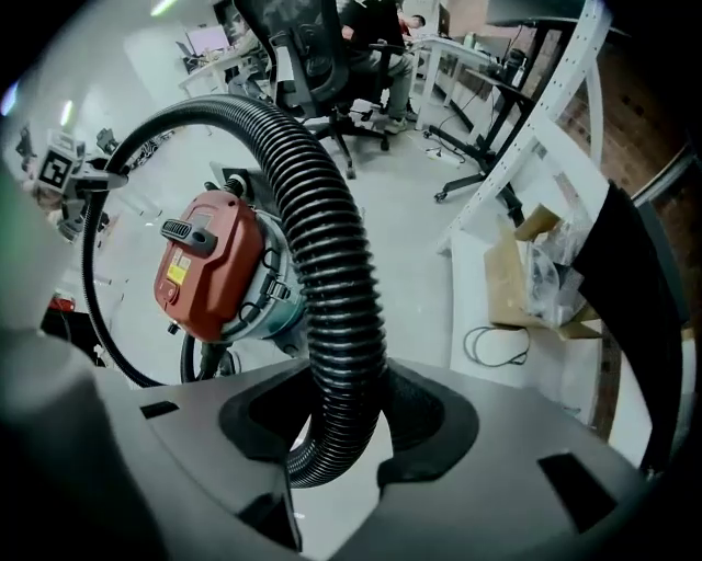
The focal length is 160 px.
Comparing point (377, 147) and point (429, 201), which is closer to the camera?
point (429, 201)

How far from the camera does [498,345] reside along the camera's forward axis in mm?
356

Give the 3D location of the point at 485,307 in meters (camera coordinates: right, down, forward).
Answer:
(0.423, 0.092, 0.425)

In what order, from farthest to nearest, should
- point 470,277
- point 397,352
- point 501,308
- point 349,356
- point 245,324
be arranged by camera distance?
point 397,352 > point 470,277 > point 501,308 > point 245,324 > point 349,356

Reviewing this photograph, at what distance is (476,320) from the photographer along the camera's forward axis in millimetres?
417

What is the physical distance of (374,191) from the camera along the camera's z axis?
32.21 inches

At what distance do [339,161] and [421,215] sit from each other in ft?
1.976

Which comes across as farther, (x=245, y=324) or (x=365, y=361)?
(x=245, y=324)

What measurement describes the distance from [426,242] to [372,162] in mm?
612

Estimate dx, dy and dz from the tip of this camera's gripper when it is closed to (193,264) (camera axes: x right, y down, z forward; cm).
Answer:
(-24.8, -7.5, 10.8)

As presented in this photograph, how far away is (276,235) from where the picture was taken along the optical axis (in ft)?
1.104

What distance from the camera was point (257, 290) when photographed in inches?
11.13

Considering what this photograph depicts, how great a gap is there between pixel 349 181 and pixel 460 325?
859 millimetres

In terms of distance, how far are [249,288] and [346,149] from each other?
35.53 inches

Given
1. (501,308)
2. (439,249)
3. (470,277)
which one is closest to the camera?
(501,308)

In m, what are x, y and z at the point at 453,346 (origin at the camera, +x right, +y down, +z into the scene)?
(0.312, 0.206, 0.426)

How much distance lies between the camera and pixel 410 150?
945 mm

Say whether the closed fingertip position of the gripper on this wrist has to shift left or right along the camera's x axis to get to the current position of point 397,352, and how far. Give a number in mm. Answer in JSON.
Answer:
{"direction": "right", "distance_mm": 188}

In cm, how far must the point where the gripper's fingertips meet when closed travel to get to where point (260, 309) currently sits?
24.6

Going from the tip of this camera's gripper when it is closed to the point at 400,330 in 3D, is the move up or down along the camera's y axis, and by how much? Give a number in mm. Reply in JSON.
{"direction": "down", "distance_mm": 147}

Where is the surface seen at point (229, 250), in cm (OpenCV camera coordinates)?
(-19.5, -4.5, 23.8)

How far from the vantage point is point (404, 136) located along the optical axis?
1008mm

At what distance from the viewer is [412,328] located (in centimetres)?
59.9

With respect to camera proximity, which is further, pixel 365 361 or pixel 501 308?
pixel 501 308

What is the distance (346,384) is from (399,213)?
83.3 cm

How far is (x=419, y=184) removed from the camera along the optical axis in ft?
2.739

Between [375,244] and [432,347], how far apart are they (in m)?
0.484
